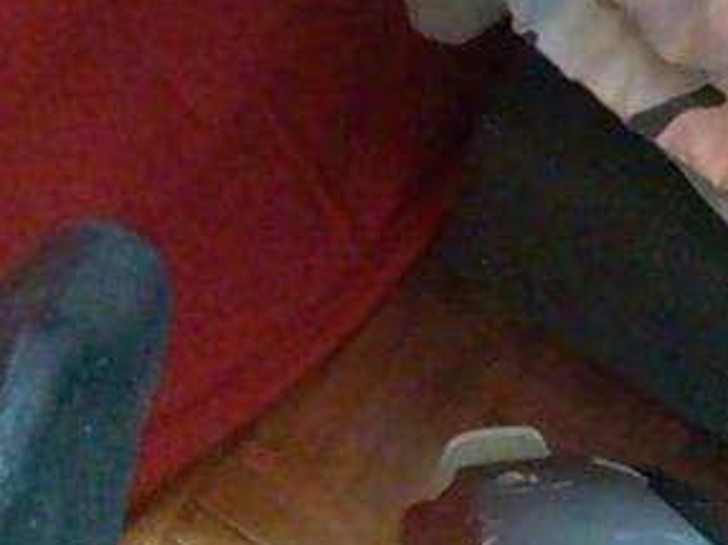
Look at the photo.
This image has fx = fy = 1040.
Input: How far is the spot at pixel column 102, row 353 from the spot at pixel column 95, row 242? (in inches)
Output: 0.6 in.
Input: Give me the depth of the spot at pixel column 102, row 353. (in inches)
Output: 3.2 in.
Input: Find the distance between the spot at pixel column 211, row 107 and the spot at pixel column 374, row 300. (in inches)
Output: 8.0 in.
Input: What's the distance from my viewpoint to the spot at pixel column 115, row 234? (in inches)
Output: 3.8 in.
